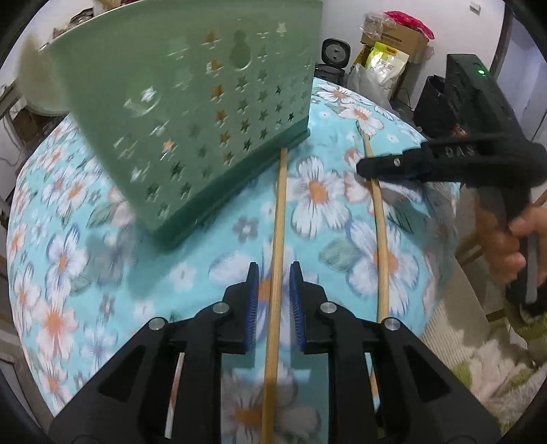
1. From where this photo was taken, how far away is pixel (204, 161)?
about 12.1 centimetres
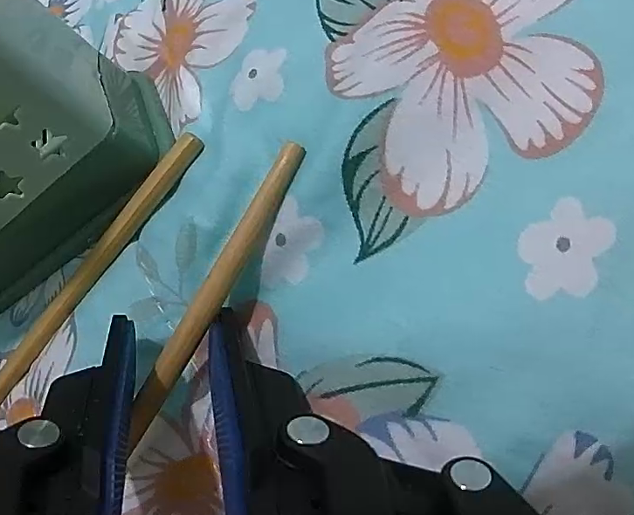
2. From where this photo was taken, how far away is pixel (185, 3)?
about 16.1 centimetres
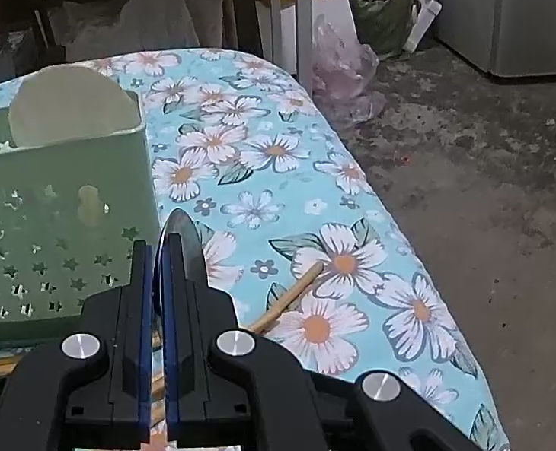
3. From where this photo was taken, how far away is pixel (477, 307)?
about 94.2 centimetres
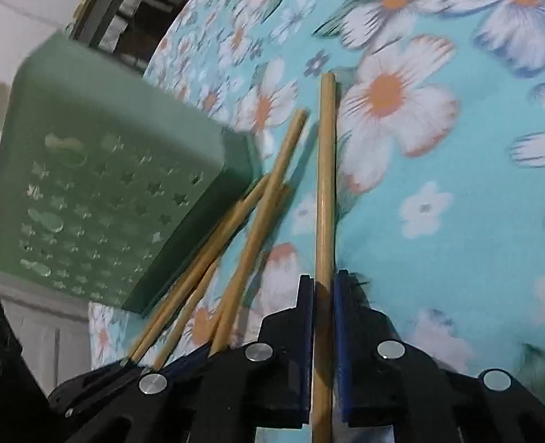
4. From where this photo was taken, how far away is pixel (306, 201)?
about 14.8 centimetres
